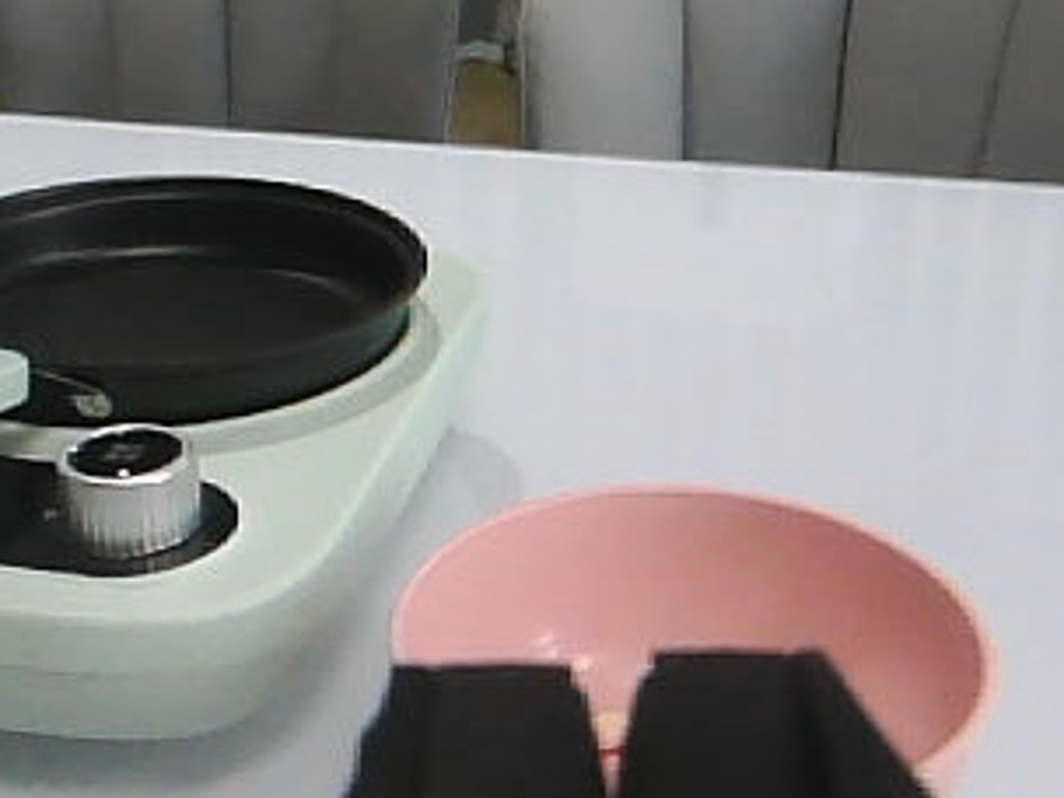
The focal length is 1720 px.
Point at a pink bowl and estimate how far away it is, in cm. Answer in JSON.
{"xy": [593, 582], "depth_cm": 42.8}
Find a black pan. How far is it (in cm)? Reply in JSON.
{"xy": [166, 295], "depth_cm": 56.3}
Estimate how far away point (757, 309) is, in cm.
72.4
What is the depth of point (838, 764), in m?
0.098
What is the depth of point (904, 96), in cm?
132.2
